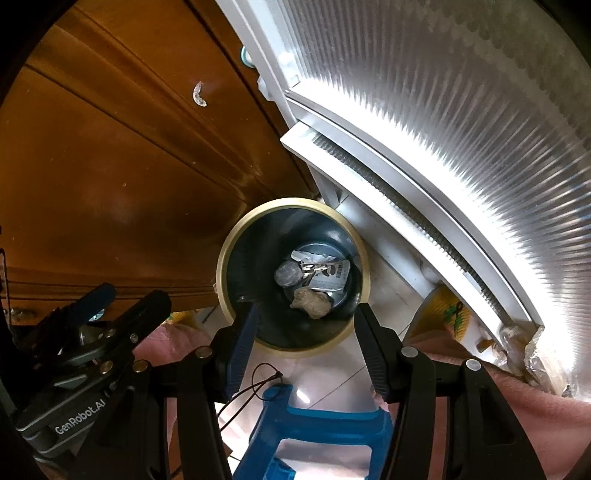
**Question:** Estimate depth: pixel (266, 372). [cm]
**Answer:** 51.9

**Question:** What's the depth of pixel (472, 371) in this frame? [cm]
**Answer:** 5.5

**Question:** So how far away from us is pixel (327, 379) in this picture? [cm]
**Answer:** 48.4

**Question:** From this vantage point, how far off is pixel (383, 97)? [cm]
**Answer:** 8.9

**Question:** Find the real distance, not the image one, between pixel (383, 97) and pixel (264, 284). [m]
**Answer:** 0.387

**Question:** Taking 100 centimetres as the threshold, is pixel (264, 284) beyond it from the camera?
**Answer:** No.

